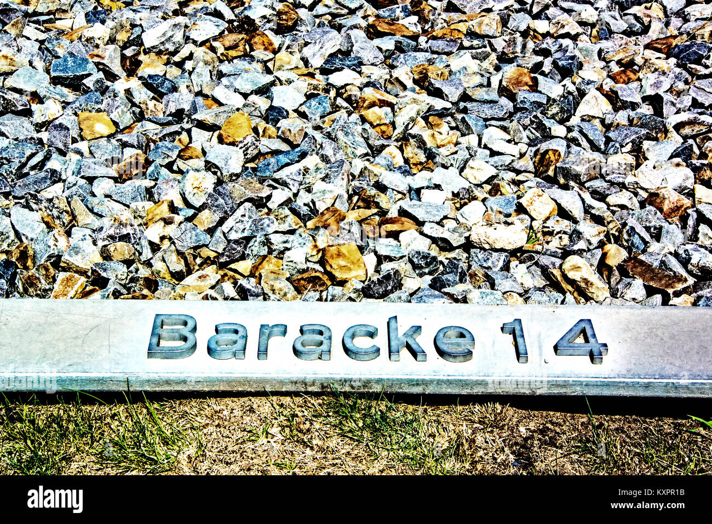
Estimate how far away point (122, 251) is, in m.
2.32
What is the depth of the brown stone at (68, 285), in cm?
224.8
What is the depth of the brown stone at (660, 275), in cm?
231.1
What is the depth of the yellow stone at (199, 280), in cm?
227.7
